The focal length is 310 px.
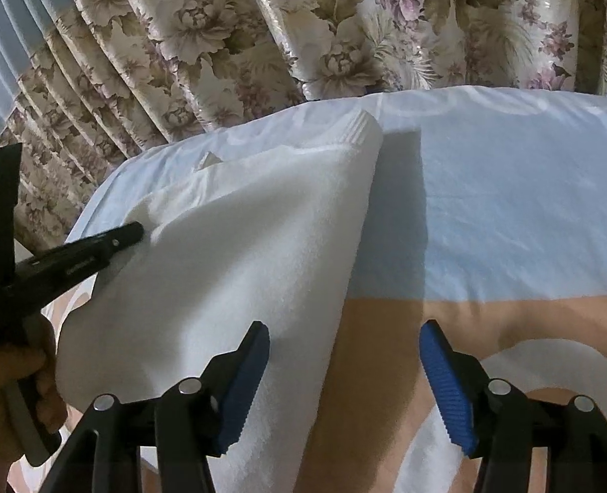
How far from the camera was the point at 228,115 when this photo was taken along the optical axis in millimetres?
576

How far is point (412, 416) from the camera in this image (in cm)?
12.8

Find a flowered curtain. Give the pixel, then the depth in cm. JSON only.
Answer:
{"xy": [340, 15], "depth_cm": 43.2}

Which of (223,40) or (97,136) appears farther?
(97,136)

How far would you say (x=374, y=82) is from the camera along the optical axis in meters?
0.54

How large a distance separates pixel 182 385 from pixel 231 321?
0.08 m

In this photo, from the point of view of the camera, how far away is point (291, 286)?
0.15 metres

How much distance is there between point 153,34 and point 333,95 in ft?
1.21

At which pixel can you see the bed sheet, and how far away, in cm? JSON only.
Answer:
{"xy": [566, 209], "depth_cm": 14.7}

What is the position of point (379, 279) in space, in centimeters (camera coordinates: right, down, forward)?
(4.5, 2.0, 18.0)

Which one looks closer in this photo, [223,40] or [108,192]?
[108,192]

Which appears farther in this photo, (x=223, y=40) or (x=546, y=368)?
(x=223, y=40)

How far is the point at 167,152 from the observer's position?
42.2 centimetres

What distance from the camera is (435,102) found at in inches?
10.52

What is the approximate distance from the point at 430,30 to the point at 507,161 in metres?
0.27

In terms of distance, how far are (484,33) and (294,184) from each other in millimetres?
464

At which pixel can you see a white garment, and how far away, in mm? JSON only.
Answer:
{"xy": [250, 239], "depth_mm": 185}

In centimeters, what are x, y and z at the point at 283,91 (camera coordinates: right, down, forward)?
(-5.1, -34.3, 62.6)

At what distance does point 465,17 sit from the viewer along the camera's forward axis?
343 millimetres

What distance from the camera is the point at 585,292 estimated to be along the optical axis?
0.378ft
